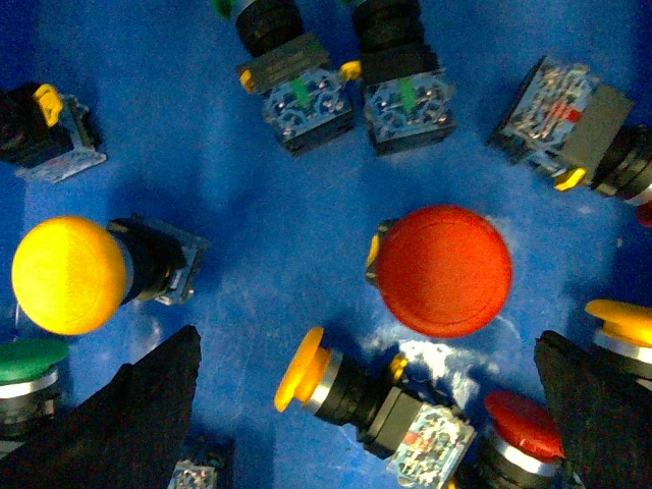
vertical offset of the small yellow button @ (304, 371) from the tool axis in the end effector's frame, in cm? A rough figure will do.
It's 5 cm down in the gripper's frame.
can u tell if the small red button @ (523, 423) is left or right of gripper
I'm going with right.
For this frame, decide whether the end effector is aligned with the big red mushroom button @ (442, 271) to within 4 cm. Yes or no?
yes
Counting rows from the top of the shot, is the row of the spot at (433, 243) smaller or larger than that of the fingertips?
The row number is smaller for the spot at (433, 243).
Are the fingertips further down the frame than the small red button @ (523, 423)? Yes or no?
No.
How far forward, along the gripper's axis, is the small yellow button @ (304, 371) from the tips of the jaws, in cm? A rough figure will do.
4 cm ahead.
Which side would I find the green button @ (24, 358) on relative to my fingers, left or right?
Hmm, left.
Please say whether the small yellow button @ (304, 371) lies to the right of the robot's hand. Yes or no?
no
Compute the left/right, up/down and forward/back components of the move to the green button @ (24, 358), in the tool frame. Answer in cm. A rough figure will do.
Shift 14 cm left, 6 cm down and 5 cm forward.
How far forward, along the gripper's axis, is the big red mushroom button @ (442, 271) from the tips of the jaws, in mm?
Close to 19 mm.
